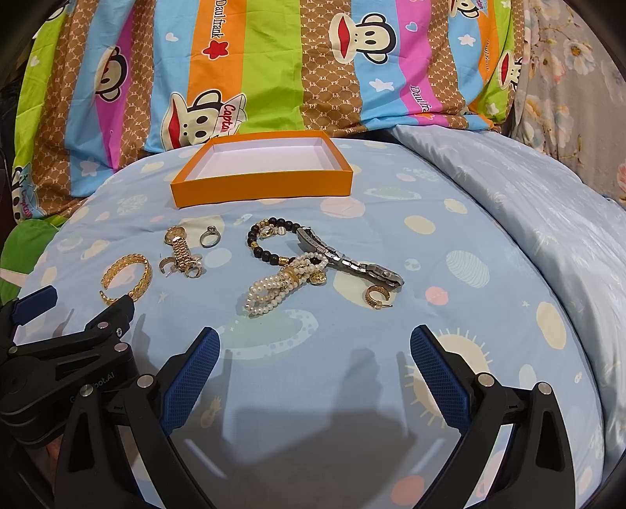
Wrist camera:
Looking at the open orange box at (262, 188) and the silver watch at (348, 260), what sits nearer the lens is the silver watch.
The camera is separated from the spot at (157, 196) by 27.7 cm.
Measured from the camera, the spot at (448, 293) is 17.1 cm away.
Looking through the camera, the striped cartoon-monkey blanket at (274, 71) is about 43.7 cm away.
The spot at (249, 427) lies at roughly 10.3 cm from the camera.
